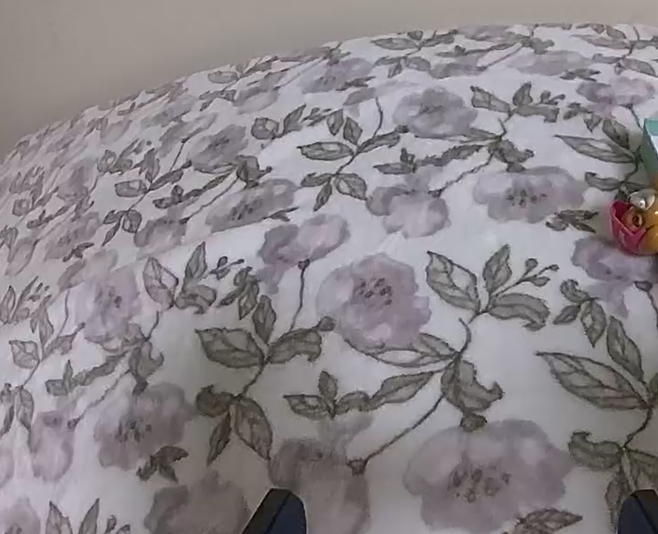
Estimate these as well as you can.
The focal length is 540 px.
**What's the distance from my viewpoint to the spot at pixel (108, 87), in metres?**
Close to 0.726 m.

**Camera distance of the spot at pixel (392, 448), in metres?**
Somewhere near 0.252 m.

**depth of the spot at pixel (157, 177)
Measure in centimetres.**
The spot at pixel (157, 177) sits about 50.6 cm away.

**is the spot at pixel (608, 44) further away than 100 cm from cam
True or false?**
False.

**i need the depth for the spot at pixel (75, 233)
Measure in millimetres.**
Depth: 497 mm.

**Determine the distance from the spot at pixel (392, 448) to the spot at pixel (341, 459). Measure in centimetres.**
~2.6 cm

